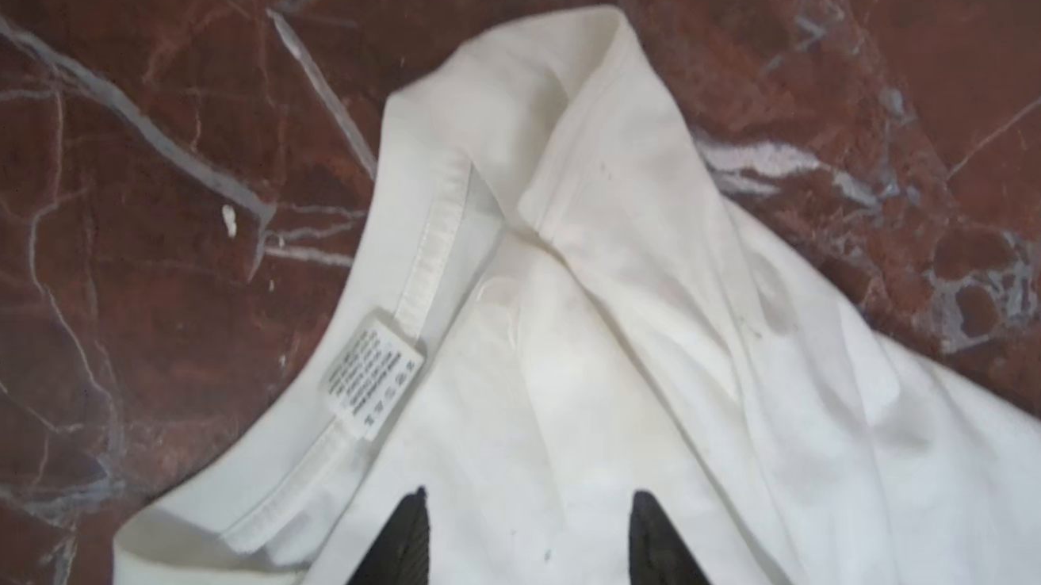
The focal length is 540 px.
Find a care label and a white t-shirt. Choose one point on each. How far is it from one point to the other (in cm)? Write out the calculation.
Care label: pixel (375, 368), depth ≈ 17.5 cm
White t-shirt: pixel (924, 549), depth ≈ 19.4 cm
Difference in the image plane ≈ 20.5 cm
Depth difference = 19.4 − 17.5 = 1.9 cm
Distance = √(difference in the image plane² + depth difference²) = √(20.5² + 1.9²) = 20.6 cm
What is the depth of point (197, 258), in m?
0.171
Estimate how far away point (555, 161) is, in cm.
15.7
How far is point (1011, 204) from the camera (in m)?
0.198
